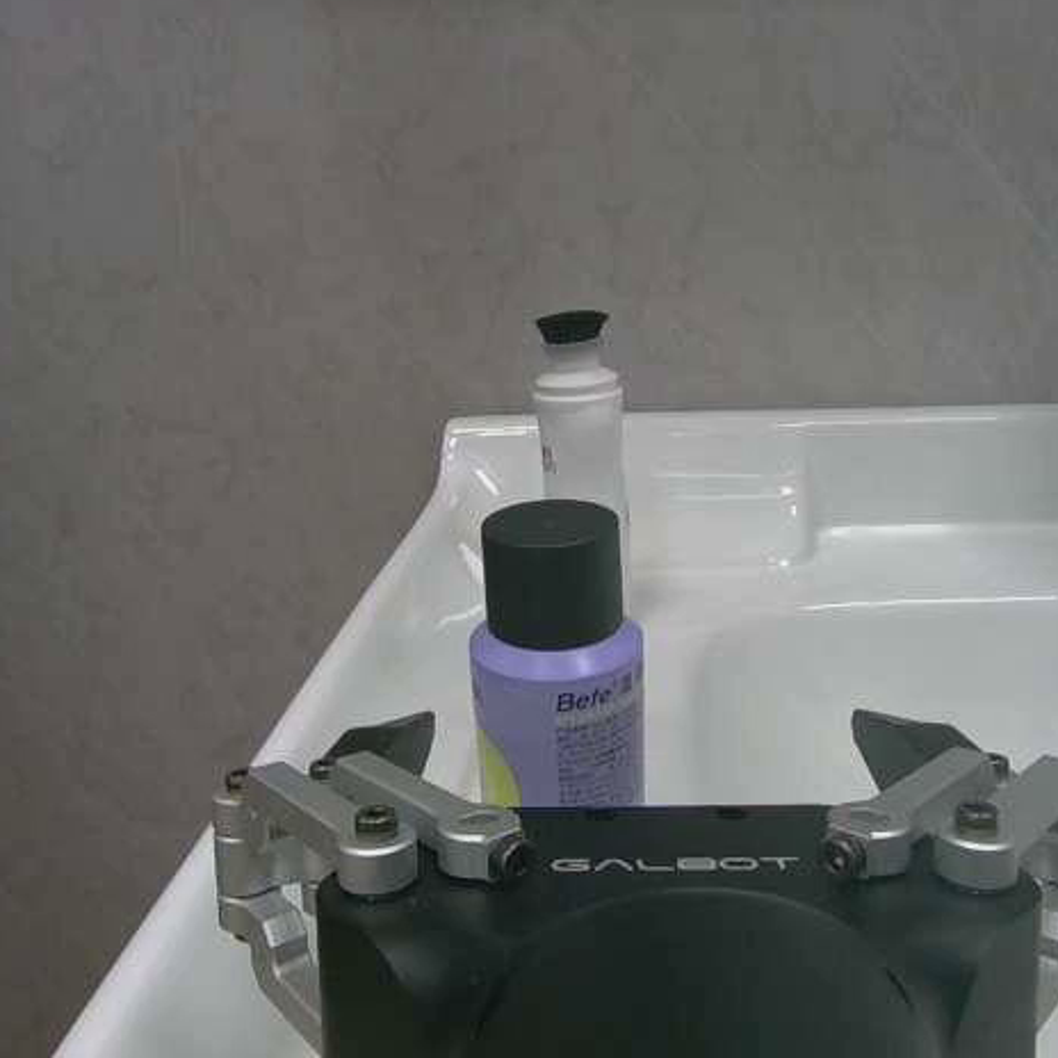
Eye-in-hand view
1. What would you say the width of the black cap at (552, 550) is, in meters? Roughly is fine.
0.03 m
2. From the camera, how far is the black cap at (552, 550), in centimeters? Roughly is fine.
19 cm
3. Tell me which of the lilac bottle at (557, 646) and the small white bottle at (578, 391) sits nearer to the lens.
The lilac bottle
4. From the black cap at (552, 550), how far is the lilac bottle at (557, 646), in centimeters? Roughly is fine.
2 cm
